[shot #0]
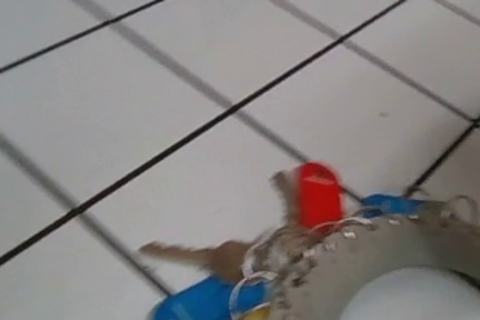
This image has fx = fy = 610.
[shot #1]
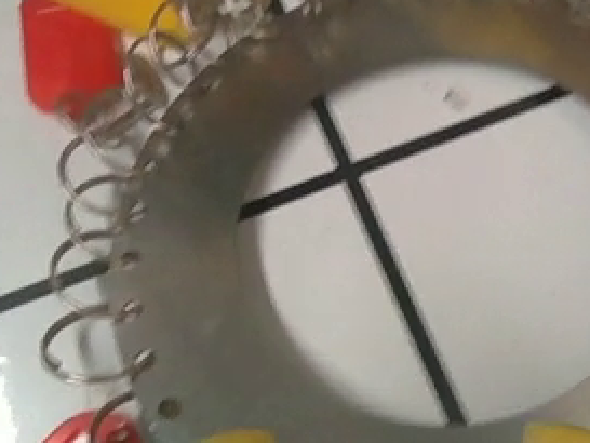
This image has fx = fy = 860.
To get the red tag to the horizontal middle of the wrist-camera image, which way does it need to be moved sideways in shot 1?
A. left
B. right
B

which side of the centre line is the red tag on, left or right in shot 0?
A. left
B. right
B

